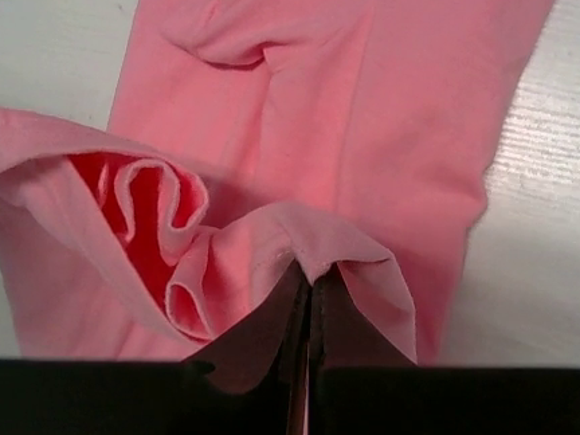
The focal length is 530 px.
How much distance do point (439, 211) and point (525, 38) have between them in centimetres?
7.8

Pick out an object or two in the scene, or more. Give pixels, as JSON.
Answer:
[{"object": "hem", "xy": [157, 159]}]

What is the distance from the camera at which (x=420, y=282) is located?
22.0cm

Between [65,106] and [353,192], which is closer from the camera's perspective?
[353,192]

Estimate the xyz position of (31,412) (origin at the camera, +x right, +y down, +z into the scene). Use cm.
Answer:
(-1.6, 1.2, 3.4)

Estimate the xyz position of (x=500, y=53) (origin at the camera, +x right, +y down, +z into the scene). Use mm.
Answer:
(84, -66, 203)

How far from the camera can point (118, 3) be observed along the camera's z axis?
0.951ft

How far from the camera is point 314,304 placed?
10.9 centimetres

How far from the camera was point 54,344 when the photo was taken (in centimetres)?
27.9

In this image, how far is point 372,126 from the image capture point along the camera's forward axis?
0.703 ft

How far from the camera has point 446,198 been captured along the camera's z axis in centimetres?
21.2

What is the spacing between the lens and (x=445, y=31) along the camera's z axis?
0.681 feet

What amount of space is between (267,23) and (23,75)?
0.541 feet

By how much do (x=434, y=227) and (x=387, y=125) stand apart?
0.047 metres

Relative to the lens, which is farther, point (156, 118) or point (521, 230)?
point (156, 118)

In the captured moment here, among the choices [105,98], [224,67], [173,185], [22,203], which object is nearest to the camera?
[173,185]

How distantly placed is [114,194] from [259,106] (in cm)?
9.0

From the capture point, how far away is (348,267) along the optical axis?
0.142 metres
